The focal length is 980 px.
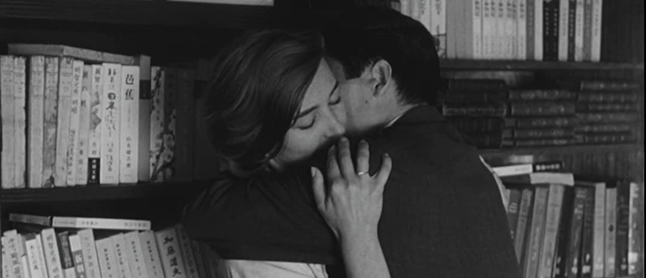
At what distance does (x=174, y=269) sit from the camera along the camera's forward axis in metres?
1.92

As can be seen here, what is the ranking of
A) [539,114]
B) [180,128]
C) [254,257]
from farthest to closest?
[539,114] > [180,128] > [254,257]

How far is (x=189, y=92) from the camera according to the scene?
190cm

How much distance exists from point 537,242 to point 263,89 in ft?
3.58

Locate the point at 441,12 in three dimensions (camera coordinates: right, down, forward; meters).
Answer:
(0.26, -0.28, 2.16)

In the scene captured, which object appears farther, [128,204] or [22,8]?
[128,204]

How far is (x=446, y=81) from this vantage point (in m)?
2.11

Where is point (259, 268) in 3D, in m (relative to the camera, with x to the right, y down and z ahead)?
(-0.10, 0.20, 1.50)

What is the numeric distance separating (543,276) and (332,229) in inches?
40.5

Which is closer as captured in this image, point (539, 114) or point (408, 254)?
point (408, 254)

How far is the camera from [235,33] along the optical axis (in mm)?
1942

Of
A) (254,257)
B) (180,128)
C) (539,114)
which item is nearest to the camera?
(254,257)

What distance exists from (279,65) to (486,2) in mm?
862

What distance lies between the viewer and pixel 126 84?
1.82 metres

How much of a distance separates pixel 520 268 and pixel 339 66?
462 mm

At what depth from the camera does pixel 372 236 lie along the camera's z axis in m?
1.48

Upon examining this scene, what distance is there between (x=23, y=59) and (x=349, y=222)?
0.67 metres

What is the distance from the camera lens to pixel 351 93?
163 centimetres

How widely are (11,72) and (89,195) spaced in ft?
0.84

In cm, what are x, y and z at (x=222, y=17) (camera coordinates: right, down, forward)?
(-18, -22, 181)

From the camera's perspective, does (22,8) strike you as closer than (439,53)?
Yes

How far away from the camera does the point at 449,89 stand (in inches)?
84.5

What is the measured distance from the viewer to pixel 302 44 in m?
1.55
